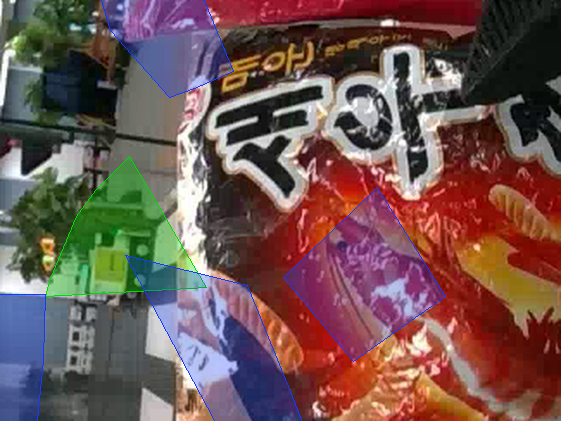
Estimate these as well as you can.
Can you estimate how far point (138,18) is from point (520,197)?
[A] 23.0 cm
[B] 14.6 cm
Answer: B
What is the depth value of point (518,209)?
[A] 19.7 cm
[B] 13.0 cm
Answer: A
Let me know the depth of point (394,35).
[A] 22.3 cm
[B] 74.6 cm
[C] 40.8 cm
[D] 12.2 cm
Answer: A
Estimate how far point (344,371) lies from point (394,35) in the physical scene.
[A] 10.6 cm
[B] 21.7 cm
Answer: A
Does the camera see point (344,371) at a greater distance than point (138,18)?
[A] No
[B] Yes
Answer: A
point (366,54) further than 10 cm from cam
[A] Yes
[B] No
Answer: A
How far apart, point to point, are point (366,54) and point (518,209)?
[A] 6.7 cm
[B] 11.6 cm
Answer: A
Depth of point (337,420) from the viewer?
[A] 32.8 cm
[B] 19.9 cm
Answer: B
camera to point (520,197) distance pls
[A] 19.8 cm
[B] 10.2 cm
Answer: A
